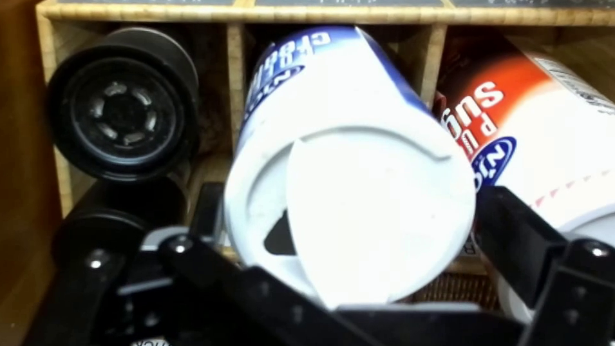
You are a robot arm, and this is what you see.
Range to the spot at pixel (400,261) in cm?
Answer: ~15.2 centimetres
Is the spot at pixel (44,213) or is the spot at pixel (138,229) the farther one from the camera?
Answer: The spot at pixel (44,213)
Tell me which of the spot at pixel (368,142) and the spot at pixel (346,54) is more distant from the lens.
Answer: The spot at pixel (346,54)
